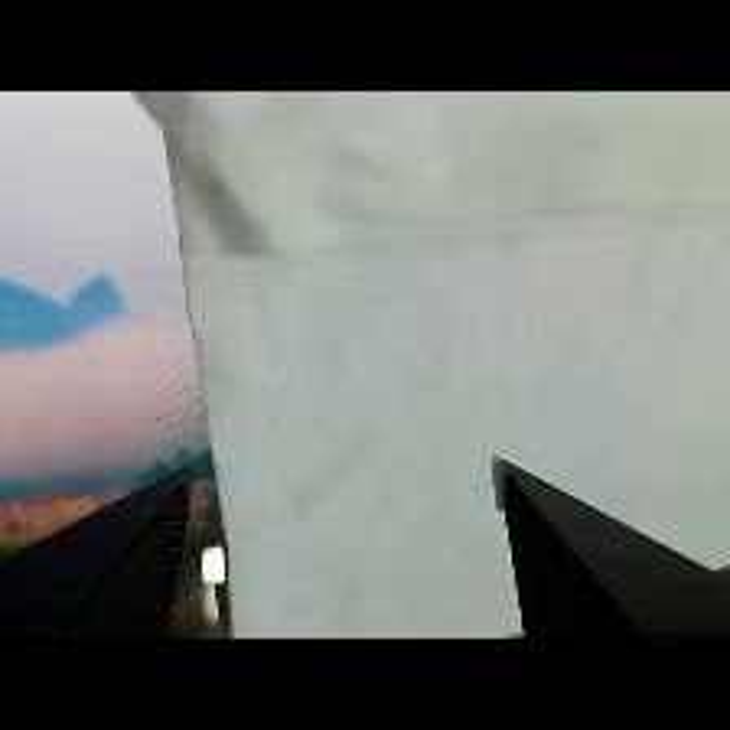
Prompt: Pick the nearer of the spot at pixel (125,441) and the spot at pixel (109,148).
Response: The spot at pixel (109,148).

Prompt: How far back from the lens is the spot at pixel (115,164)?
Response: 251 millimeters.

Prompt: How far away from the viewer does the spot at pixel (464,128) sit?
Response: 279 millimeters.

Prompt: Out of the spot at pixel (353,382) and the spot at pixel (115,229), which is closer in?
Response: The spot at pixel (115,229).

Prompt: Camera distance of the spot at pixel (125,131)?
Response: 248 millimeters.

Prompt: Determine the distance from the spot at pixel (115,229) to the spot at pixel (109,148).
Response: 26 millimeters.

